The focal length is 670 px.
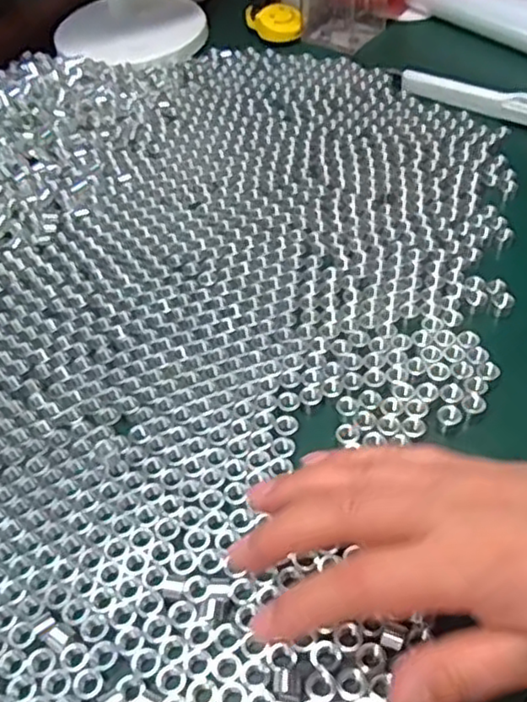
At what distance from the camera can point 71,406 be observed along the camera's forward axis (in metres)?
0.36

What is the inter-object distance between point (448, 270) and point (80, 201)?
0.829 feet

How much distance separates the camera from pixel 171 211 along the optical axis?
470mm

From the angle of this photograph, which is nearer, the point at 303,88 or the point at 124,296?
the point at 124,296

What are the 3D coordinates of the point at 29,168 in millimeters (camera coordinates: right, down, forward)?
(-168, -129, 502)

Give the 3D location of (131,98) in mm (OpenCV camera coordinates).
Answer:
(-105, -200, 563)

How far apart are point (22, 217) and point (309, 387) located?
0.24 m

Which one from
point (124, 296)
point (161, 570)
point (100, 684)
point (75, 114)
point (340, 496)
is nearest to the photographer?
point (340, 496)

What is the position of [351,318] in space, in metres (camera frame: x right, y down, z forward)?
(0.050, -0.018, 0.387)

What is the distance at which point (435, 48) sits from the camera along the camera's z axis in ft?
2.13

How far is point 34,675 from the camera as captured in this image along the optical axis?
266mm

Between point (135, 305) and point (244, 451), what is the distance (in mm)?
129

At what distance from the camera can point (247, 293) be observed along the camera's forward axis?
410 mm

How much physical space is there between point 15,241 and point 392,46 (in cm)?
41.4

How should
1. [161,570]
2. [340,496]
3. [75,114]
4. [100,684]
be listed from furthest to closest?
[75,114] > [161,570] > [100,684] > [340,496]

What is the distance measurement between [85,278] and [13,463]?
5.42 inches

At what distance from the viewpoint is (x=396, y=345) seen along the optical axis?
0.37m

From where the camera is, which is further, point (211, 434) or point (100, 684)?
point (211, 434)

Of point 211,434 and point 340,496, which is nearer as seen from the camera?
point 340,496

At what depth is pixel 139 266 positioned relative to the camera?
433 mm

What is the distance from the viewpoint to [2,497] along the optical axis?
1.067 feet

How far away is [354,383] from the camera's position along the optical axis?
0.35m

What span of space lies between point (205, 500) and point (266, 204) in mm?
228
